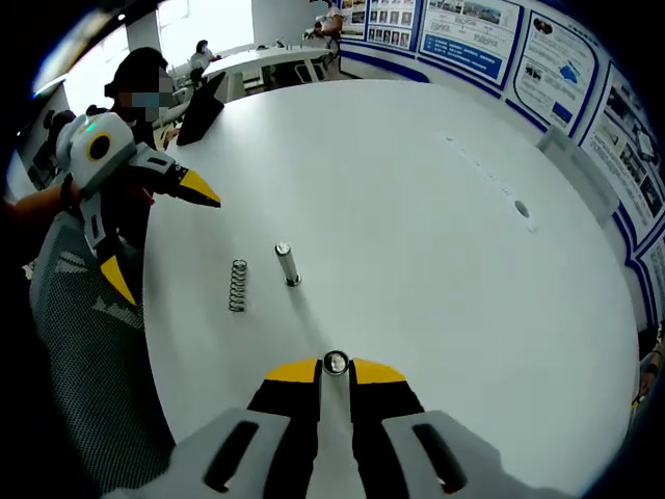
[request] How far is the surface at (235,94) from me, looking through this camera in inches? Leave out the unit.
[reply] 57.4
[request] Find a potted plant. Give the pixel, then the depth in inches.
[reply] No potted plant visible.
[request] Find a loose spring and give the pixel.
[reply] (237,284)
